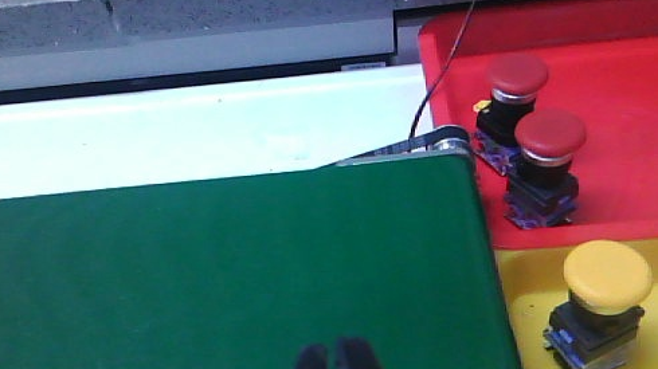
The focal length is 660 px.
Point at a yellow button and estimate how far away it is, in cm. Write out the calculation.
Pixel: (607, 275)
Endpoints: (579, 245), (636, 303)
Size in the image = sqrt((636 - 579)^2 + (303 - 245)^2) = 81 px
Real size: about 3.6 cm
Distance = focal length * real size / size in the image = 660 * 3.6 / 81 = 29.3 cm
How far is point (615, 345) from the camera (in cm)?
32.3
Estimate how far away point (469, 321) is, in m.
0.300
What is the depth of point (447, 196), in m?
0.354
